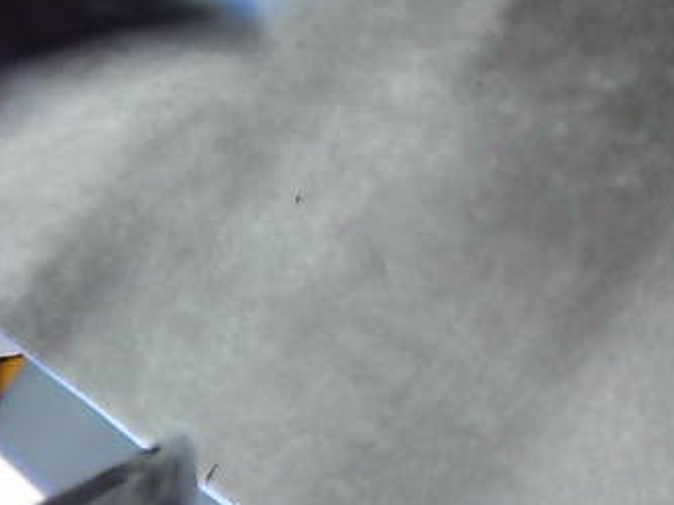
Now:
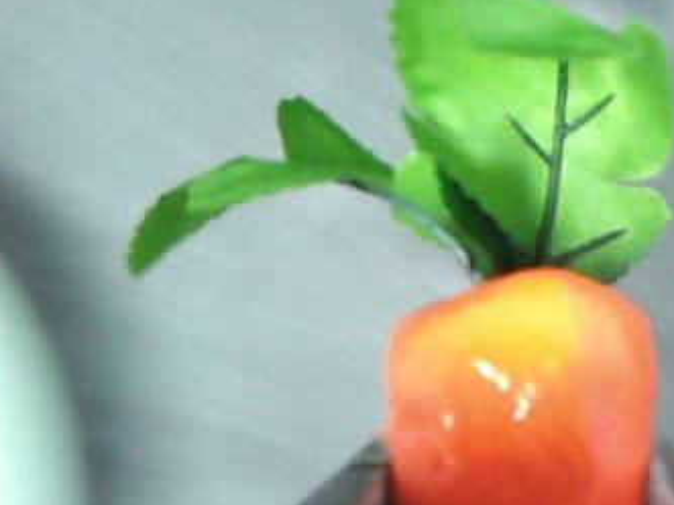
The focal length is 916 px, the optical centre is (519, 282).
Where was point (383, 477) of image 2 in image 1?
on the gripper
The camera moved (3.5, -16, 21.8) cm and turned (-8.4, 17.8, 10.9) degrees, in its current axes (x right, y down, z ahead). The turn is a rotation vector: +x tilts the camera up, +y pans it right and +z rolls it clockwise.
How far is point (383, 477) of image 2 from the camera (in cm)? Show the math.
Same point in image 1: it moves with the camera, so can't triangulate
Estimated depth ≈ 11.5 cm
